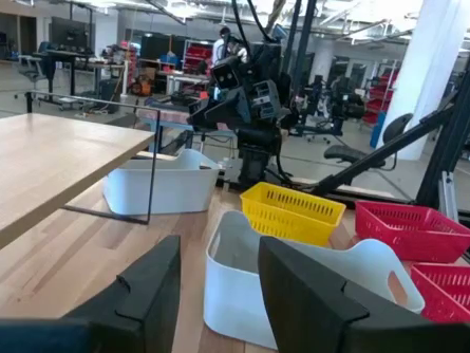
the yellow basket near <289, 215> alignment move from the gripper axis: 5.3 in right, then 6.1 in down
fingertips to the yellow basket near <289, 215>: 17.2 in
